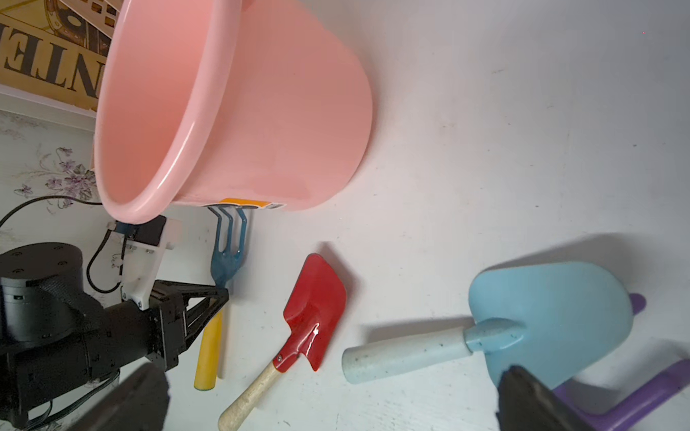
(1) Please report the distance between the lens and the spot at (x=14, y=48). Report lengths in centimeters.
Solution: About 45.8 cm.
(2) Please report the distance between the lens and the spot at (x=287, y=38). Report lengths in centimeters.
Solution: About 22.0 cm.
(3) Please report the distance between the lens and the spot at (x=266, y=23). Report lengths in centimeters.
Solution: About 20.3 cm.
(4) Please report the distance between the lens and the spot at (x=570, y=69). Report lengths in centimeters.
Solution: About 22.8 cm.
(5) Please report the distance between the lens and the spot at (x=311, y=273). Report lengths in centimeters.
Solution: About 34.3 cm.
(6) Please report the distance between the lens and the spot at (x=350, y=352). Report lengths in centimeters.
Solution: About 28.7 cm.
